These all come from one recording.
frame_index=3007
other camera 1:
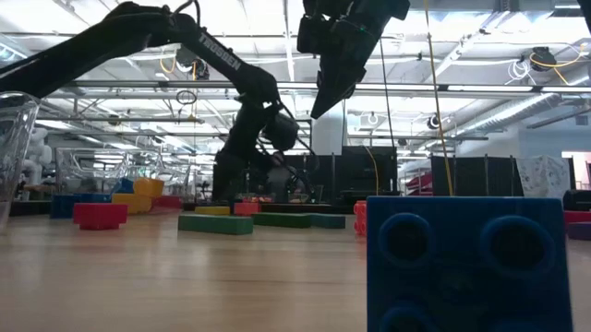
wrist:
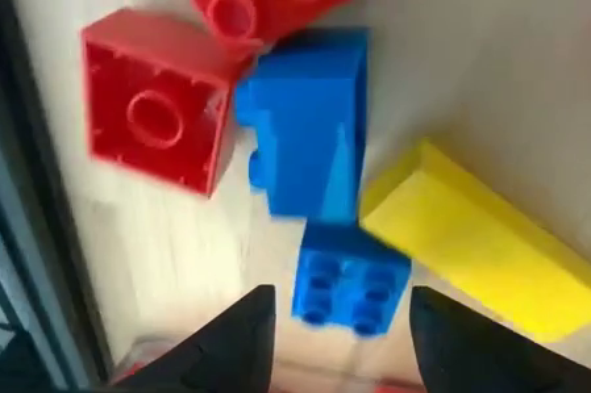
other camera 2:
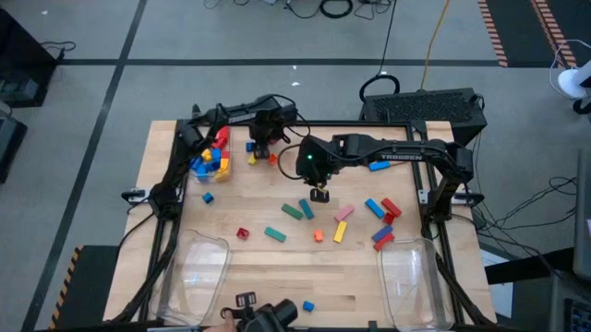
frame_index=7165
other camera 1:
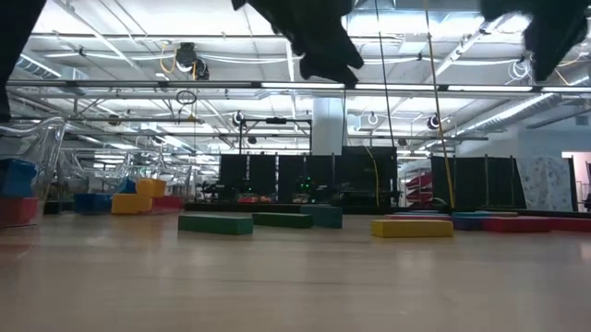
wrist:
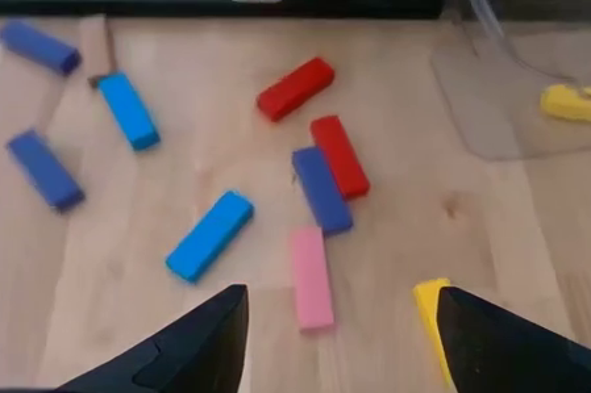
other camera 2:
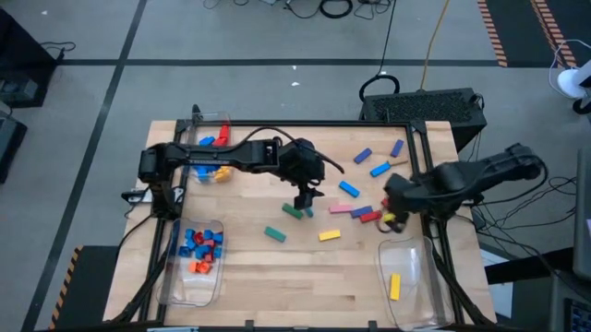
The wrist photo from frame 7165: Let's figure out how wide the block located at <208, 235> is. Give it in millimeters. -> 27
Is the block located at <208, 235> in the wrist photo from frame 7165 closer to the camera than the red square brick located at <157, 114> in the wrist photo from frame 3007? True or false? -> false
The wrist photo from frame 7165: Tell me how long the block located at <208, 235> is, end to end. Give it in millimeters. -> 78
